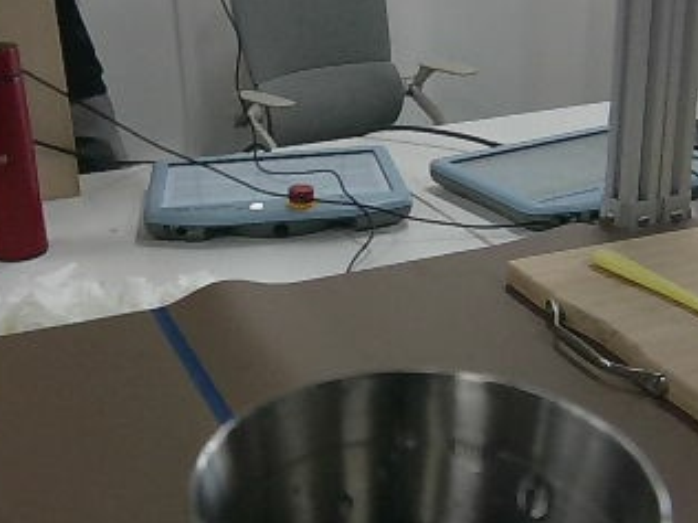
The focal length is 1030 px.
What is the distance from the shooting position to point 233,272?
1025 millimetres

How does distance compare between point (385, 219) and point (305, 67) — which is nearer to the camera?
point (385, 219)

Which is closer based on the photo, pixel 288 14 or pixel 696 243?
pixel 696 243

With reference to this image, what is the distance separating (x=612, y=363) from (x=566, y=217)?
524 millimetres

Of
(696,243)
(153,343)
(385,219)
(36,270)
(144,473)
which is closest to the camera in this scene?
(144,473)

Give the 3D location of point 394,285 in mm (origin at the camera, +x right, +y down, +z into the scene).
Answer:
(32, 17, 732)

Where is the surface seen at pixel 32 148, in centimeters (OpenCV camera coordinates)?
(-32.9, -11.7, 105.6)

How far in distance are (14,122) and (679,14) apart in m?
0.638

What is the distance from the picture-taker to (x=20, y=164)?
3.414 ft

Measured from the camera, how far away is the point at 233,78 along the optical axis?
2.654m

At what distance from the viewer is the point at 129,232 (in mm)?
1141

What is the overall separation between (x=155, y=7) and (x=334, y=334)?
202.2 cm

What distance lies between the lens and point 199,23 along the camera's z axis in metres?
2.569

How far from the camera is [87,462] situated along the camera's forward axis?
0.532 metres

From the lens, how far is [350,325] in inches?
26.53

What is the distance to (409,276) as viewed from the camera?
744 millimetres

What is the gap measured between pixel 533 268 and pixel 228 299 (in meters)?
0.212

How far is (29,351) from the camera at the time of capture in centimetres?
65.0

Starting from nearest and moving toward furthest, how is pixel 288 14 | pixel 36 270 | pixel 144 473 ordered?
pixel 144 473 < pixel 36 270 < pixel 288 14

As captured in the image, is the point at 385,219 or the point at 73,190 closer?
the point at 385,219

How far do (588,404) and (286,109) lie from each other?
69.39 inches

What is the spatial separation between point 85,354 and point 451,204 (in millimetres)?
638

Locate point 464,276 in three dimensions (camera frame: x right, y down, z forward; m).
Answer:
(0.083, 0.011, 0.741)
